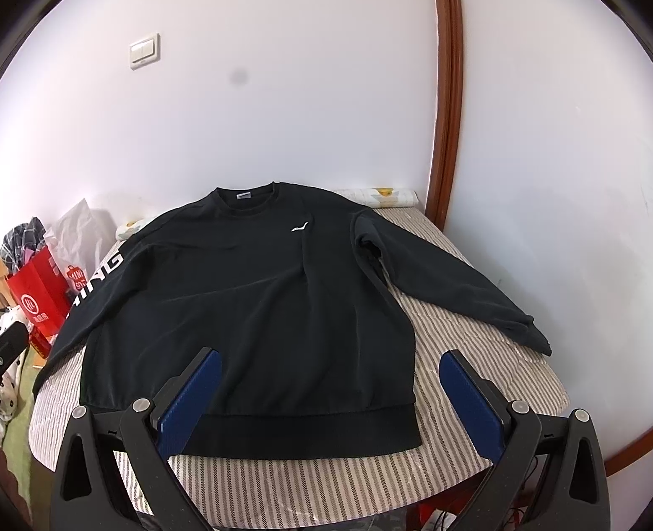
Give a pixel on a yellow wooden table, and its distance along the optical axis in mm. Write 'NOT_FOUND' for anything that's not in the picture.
NOT_FOUND

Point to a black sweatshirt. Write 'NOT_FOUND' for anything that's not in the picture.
(x=258, y=301)

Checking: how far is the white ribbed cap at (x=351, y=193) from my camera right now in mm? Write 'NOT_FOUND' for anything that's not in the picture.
NOT_FOUND

